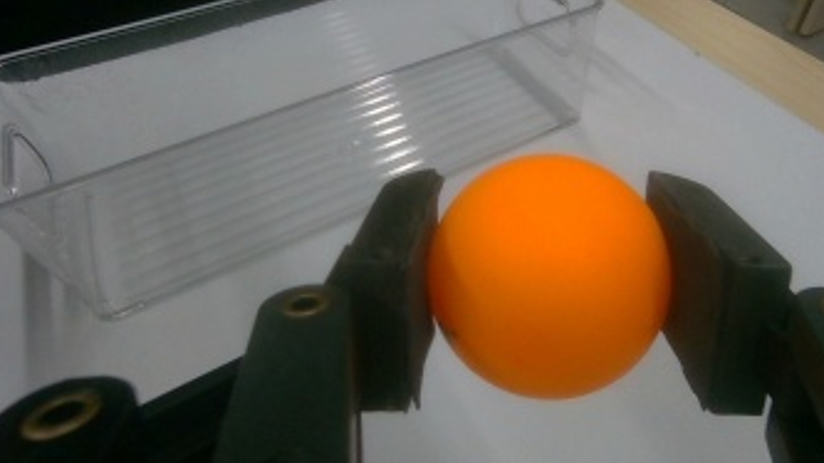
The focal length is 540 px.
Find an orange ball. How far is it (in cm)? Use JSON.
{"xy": [548, 268], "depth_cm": 7.2}
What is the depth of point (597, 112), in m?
0.31
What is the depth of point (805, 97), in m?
0.36
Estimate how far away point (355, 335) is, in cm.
6.7
